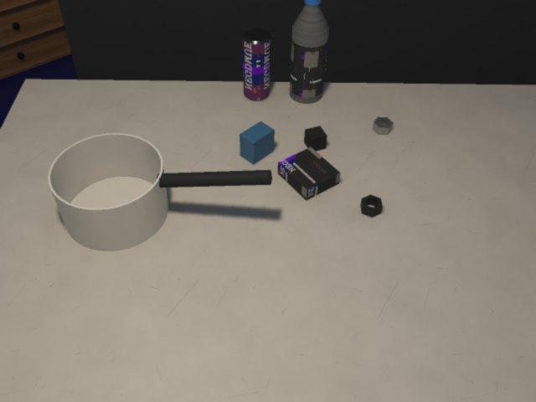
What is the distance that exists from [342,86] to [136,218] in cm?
55.4

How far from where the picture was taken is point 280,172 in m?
1.01

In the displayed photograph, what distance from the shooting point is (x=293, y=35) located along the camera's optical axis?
1.09m

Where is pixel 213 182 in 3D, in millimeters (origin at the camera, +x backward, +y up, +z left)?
(-864, 26, 80)

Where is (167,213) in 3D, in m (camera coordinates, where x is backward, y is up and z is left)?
(-0.954, -0.021, 0.163)

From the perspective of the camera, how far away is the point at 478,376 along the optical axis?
76.4 centimetres

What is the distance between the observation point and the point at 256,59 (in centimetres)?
110.0

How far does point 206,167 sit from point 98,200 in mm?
192

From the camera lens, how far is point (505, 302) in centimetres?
84.5

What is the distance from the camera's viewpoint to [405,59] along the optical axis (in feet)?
5.09

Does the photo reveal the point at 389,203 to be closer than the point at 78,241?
No

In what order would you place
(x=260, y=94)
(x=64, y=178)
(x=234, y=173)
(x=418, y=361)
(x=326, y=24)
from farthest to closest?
(x=260, y=94) → (x=326, y=24) → (x=64, y=178) → (x=234, y=173) → (x=418, y=361)

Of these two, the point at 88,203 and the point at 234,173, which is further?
the point at 88,203

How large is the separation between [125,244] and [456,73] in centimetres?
107.8

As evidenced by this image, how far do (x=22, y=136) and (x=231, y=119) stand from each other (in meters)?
0.39

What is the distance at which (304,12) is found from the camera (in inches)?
41.57

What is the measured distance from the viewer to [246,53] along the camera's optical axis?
109.9cm
